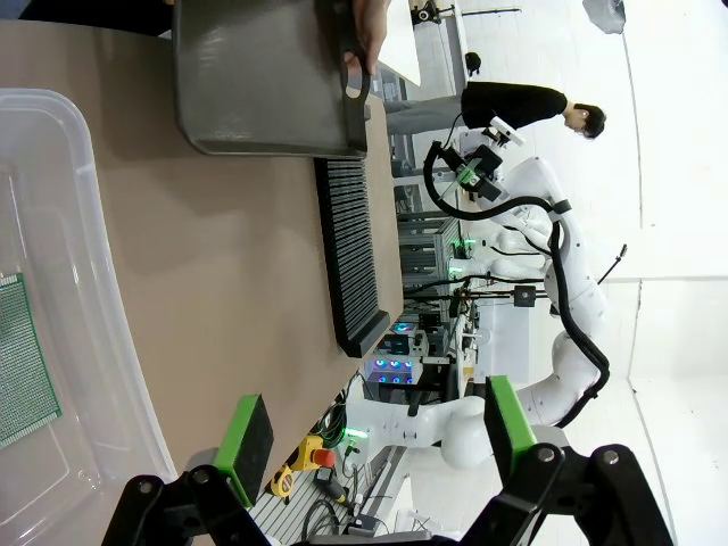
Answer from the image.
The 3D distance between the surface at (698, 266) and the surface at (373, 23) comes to 4834 millimeters.
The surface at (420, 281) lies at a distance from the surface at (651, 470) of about 2913 millimeters.
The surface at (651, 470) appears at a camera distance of 2900 millimeters.
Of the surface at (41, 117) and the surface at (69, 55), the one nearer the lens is the surface at (41, 117).
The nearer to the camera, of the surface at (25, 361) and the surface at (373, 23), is the surface at (25, 361).
